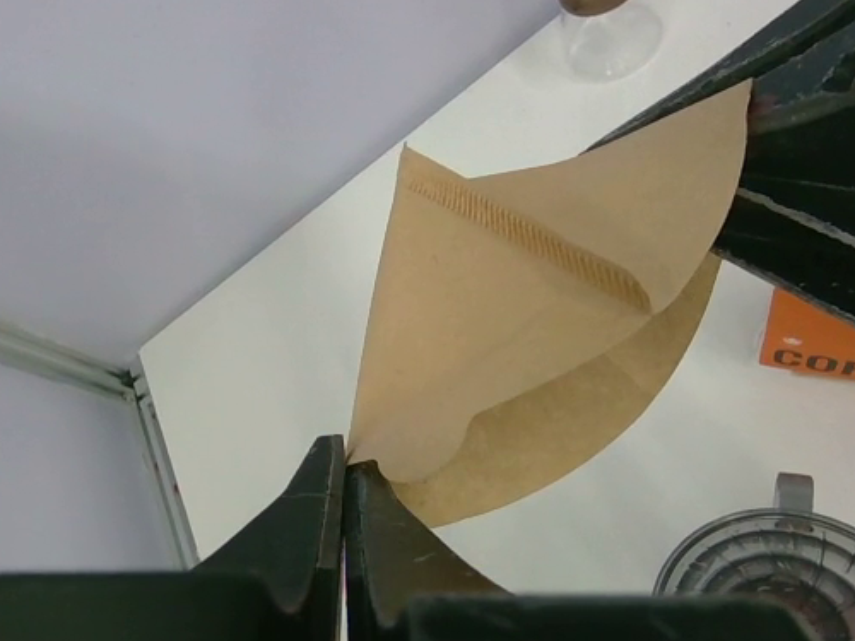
Operator: In order to align with the orange filter box at pixel 811,342, should the arm translate left or right?
Robot: right
Operator: Distance from the jaw tips to the orange filter box at pixel 811,342 along the approach axis?
Robot: 216 millimeters
